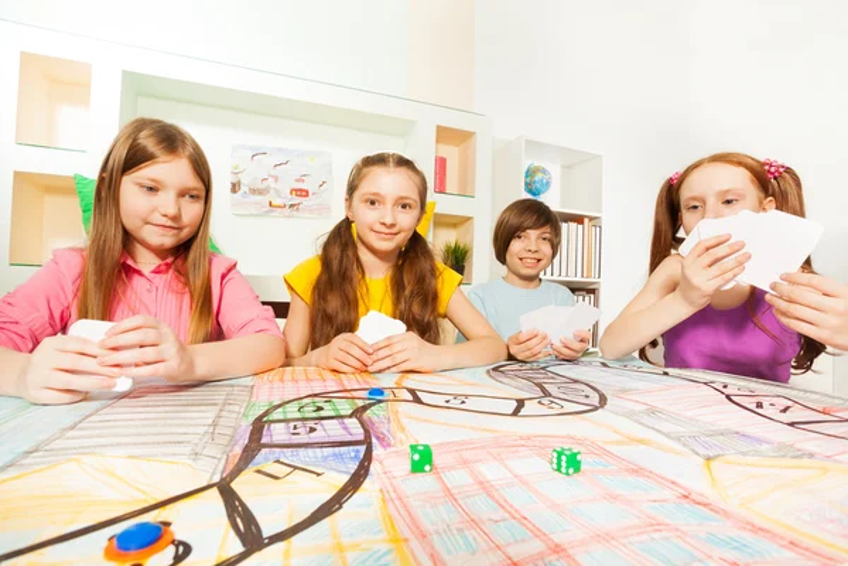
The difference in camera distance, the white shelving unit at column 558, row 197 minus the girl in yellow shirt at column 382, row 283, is 1.08 metres.
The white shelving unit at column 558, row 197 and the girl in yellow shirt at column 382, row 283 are 1.34 metres apart.
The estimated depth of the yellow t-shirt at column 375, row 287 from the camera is 1.04 metres.
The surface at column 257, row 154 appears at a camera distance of 1.65 metres.
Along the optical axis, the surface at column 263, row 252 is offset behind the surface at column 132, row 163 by 0.91 metres.
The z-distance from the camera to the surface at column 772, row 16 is 1.67 metres.
